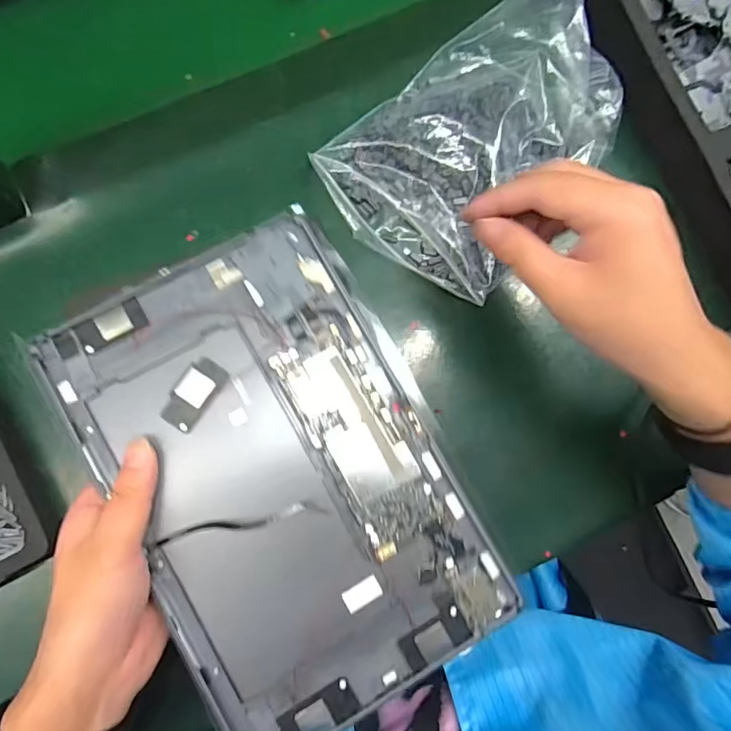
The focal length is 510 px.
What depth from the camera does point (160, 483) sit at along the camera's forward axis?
26.2 centimetres

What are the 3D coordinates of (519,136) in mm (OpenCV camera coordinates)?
(100, -151, 346)

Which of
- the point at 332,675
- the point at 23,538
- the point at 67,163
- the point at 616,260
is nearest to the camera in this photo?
the point at 616,260

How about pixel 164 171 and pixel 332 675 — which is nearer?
pixel 332 675

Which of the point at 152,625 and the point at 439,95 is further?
the point at 439,95

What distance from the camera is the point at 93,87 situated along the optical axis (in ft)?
1.163

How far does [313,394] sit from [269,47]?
0.897 feet

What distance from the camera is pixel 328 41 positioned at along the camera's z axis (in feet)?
1.262

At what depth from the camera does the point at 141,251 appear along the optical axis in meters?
0.345

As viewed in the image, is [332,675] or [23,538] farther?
[23,538]

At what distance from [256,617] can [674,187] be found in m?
0.391

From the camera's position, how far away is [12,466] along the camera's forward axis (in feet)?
0.976

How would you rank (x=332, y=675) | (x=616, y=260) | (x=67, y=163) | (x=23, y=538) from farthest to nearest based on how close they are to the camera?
1. (x=67, y=163)
2. (x=23, y=538)
3. (x=332, y=675)
4. (x=616, y=260)

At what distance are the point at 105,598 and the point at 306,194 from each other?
0.275 m

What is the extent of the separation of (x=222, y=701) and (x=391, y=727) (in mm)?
110

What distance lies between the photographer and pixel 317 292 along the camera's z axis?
286 mm

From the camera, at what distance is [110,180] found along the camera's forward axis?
0.338 metres

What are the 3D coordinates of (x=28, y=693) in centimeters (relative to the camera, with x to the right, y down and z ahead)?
(-15.1, 14.7, 21.3)

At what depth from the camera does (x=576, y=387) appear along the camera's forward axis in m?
0.361

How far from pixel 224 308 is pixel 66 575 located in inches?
6.12

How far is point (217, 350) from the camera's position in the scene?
10.95 inches

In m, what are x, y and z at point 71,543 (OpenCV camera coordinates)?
(-0.145, 0.087, 0.238)

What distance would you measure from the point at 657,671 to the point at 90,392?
0.341m
